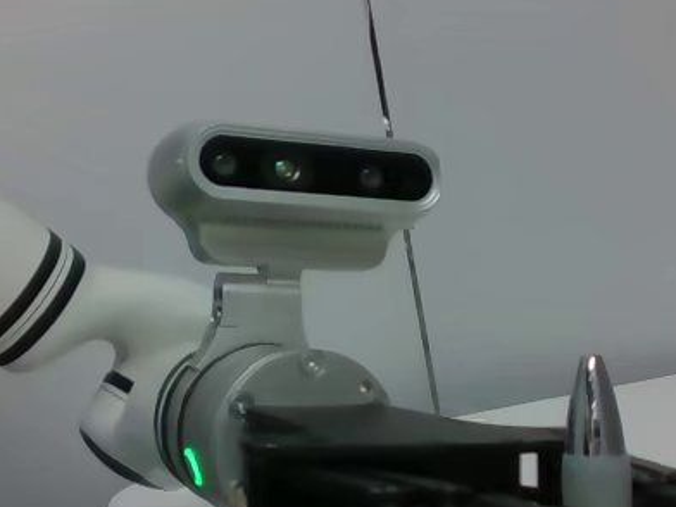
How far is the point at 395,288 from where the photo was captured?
0.77m

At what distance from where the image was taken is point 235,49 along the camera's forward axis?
0.72 m

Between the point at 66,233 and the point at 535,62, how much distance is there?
348 mm

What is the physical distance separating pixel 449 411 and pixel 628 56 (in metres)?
0.29

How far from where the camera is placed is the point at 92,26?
711 mm

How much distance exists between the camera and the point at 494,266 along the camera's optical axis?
763mm

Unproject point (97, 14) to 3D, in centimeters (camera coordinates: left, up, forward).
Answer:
(16.1, 16.0, 71.0)

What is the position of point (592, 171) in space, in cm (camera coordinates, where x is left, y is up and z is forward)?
(-18.1, 5.8, 74.6)

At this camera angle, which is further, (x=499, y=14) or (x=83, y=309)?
(x=499, y=14)

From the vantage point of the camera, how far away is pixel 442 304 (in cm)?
77.1

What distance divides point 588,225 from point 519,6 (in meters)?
0.16

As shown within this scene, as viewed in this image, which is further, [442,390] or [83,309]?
[442,390]

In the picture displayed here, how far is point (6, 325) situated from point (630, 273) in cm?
49.5

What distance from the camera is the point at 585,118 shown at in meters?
0.74

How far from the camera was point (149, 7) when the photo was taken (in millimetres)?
711

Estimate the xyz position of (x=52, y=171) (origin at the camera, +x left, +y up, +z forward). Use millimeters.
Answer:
(197, 56, 727)

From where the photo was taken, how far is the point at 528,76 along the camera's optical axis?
2.404 ft

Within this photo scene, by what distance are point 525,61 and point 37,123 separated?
33.8 centimetres

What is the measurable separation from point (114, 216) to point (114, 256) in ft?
0.09

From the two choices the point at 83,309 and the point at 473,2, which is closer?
the point at 83,309

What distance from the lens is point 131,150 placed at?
2.384ft
